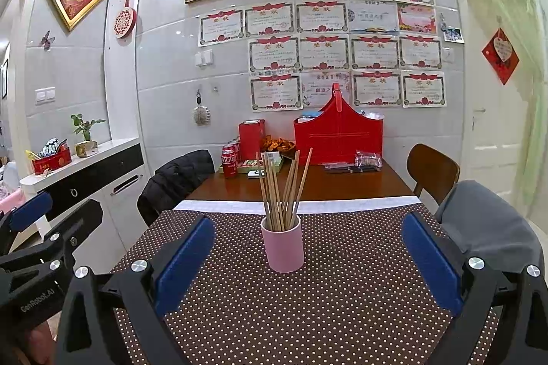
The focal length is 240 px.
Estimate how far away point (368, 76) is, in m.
1.175
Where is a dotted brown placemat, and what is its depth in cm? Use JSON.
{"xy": [348, 328], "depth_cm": 29.9}
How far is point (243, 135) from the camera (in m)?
1.132
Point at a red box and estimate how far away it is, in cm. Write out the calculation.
Position in the image: (340, 132)
Endpoints: (294, 124), (383, 122)
Span in pixels = √((383 − 294)² + (124 − 122)²) = 89 px
Actual span ≈ 40.4 cm
Depth = focal length × actual span ÷ span in pixels = 240 × 40.4 ÷ 89 = 108.9 cm
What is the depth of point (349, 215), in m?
0.649
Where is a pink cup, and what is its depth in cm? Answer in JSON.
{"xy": [282, 246], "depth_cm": 42.5}
